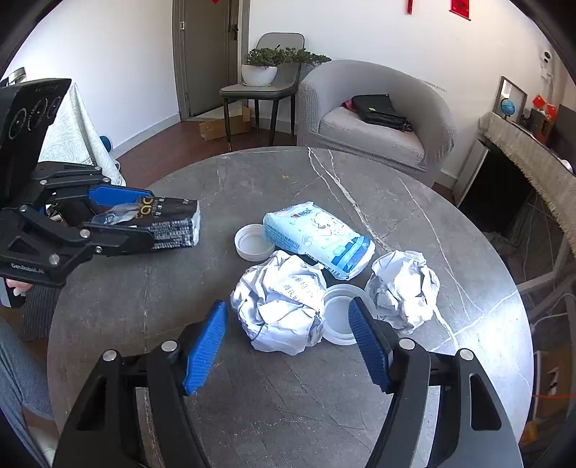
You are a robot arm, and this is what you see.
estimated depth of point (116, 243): 4.1 in
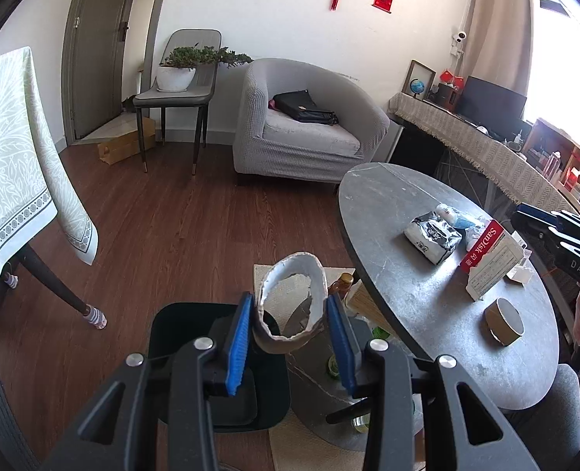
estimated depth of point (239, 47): 44.3 in
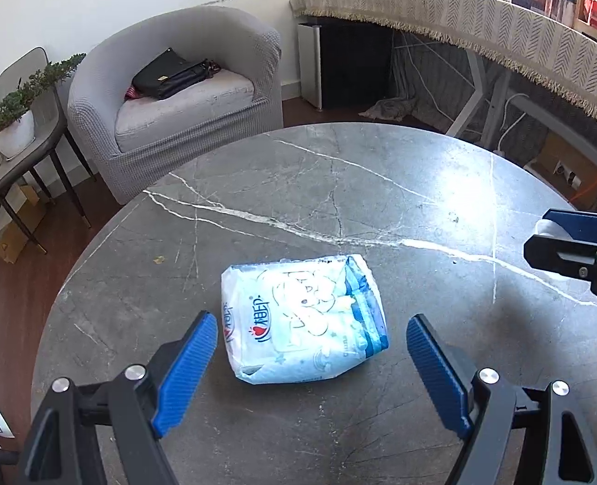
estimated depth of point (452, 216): 7.3 in
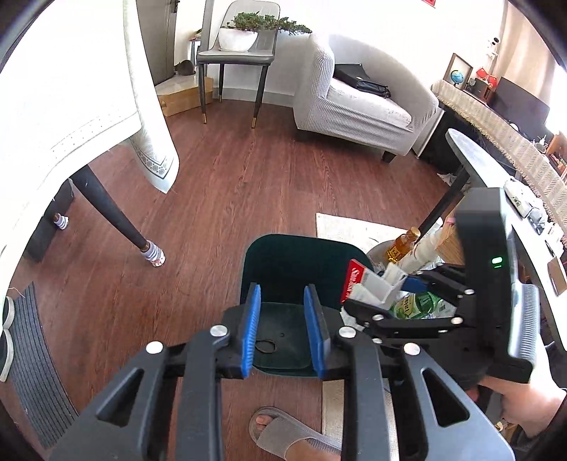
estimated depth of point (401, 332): 4.8 in
